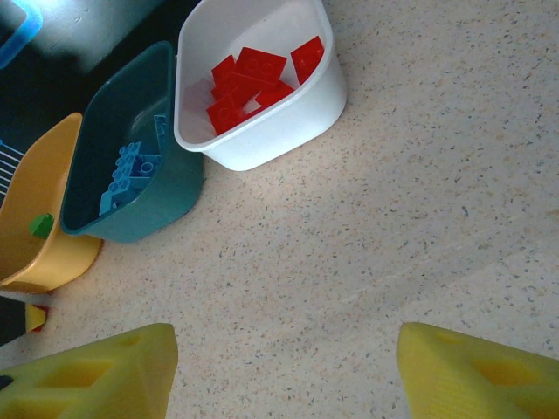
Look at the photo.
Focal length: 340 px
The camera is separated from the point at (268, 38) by 0.411 m.
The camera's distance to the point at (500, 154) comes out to 0.222 m.
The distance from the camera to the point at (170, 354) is 0.089 m.
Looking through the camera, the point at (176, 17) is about 0.496 m away.
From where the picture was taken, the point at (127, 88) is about 0.469 m away.
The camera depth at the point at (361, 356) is 0.217 m.
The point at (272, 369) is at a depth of 0.244 m.
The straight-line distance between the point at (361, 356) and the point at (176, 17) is 0.513 m.
